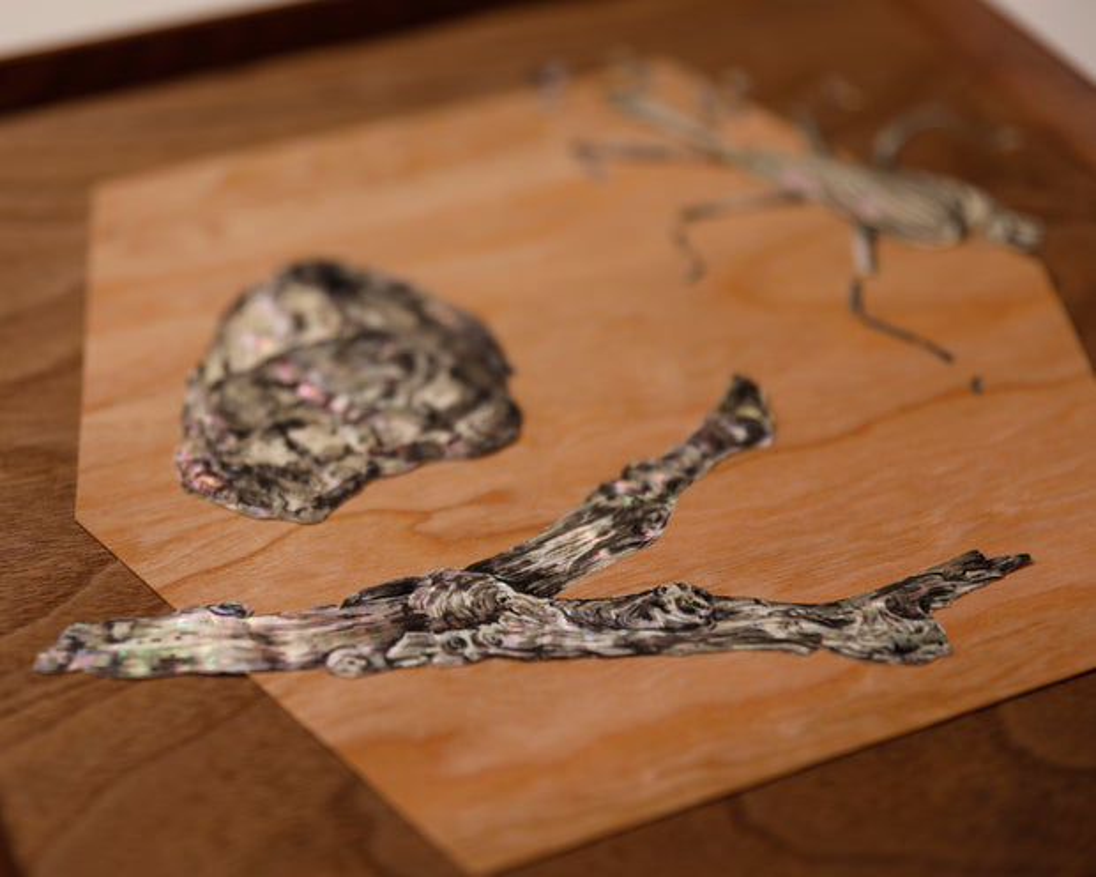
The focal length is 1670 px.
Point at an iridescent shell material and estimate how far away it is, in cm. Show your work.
Pixel: (338, 391)
Edges: (182, 430), (501, 352)
Span in the image = √((501 − 182)² + (430 − 352)²) = 328 px
Real span ≈ 4.3 cm
Depth = focal length × real span / span in the image = 1670 × 4.3 / 328 = 21.9 cm
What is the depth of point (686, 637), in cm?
19.4
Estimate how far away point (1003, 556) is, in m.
0.200
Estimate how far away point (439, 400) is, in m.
0.219
